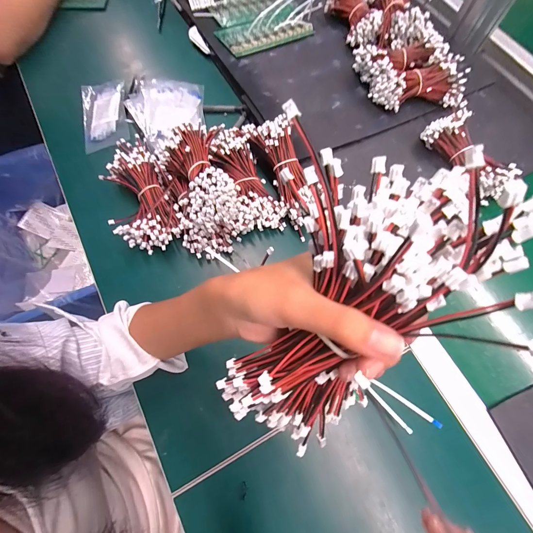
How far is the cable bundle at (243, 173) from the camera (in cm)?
44.6
